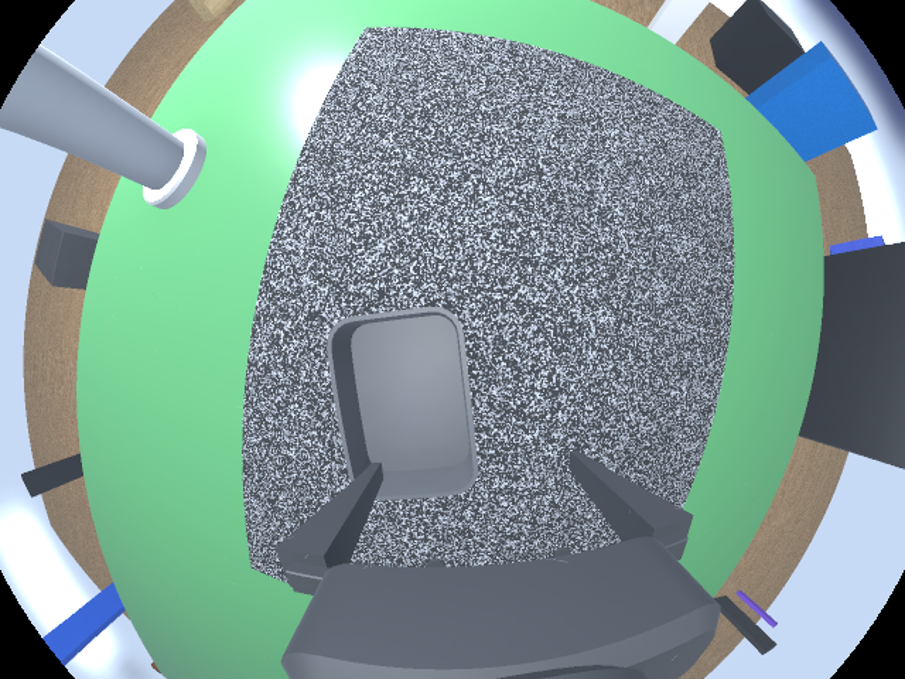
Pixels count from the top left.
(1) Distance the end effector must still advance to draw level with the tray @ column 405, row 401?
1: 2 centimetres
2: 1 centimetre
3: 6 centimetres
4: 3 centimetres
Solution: 3
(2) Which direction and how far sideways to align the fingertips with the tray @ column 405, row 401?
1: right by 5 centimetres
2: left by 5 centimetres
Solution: 2
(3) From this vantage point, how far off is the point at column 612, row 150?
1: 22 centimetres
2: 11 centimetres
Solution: 1
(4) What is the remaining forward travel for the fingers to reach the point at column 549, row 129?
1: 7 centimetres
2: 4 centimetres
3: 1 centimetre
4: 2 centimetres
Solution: 1
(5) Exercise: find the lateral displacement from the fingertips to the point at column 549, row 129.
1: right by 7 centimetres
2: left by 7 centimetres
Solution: 1
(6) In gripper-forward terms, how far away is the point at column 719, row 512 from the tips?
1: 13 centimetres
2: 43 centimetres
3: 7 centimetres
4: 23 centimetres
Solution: 3
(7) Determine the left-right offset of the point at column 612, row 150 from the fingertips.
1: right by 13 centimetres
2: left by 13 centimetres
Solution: 1
